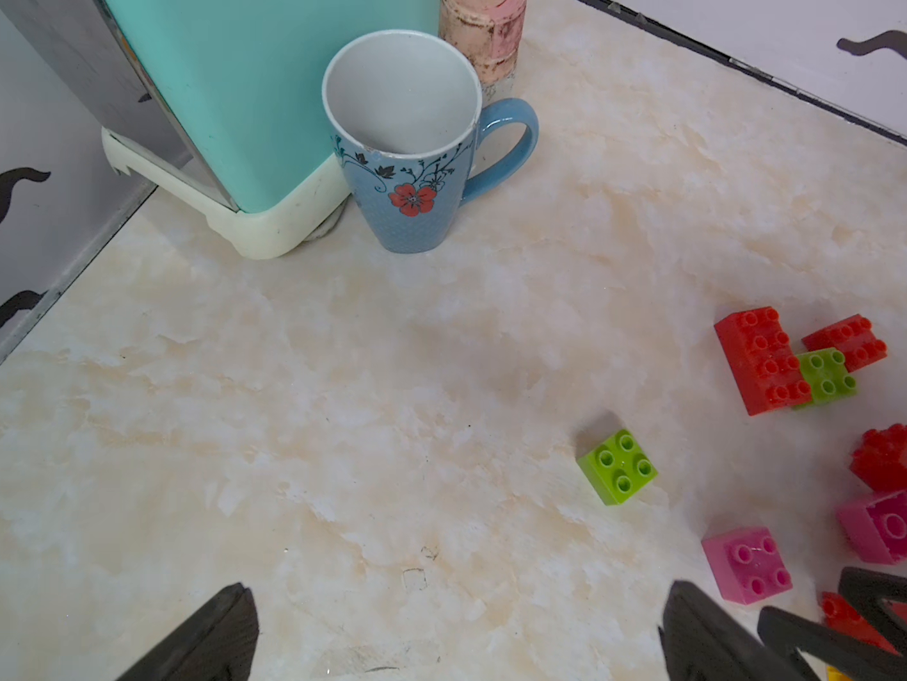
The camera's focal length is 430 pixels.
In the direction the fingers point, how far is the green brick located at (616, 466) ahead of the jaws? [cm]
That'd be 13.8 cm.
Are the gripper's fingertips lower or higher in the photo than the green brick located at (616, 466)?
In the photo, the gripper's fingertips appear lower than the green brick located at (616, 466).
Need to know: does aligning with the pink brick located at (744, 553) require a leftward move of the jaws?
nope
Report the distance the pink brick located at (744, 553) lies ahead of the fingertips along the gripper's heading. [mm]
Roughly 109 mm ahead of the tips.
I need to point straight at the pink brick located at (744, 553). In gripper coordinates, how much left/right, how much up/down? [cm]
The gripper should go 16.4 cm right and 10.8 cm down.
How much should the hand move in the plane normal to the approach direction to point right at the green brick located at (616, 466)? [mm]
Move 96 mm right and 73 mm down.
